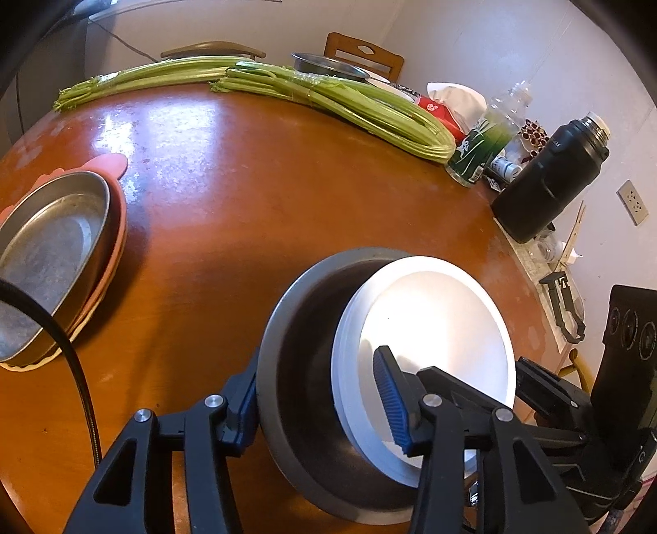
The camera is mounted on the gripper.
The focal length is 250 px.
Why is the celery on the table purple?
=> It isn't purple; it's green.
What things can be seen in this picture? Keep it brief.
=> Celery, bowls, pans, bottles, chairs, a table, a wall outlet and black grippers.
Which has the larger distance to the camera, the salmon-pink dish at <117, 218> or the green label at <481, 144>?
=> The green label.
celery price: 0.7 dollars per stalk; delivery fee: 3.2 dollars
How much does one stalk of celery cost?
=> 0.7 dollars
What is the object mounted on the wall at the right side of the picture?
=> It is an electrical outlet.
